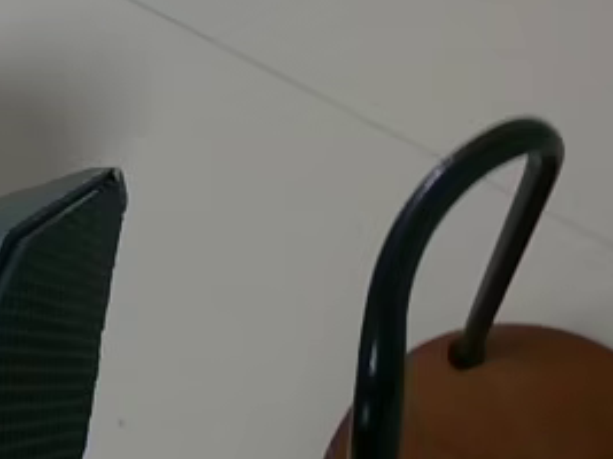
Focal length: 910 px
Of the surface at (65, 327) and the surface at (58, 53), the camera is closer to the surface at (65, 327).
In this image, the depth of the surface at (161, 53) is roughly 0.31 metres.
Of the surface at (366, 40) and the surface at (26, 382), the one in front from the camera's view is the surface at (26, 382).
Between the surface at (246, 56) and the surface at (607, 430), the lens is nearest to the surface at (607, 430).
The distance from the surface at (607, 430) to the surface at (58, 53) is 0.21 metres.
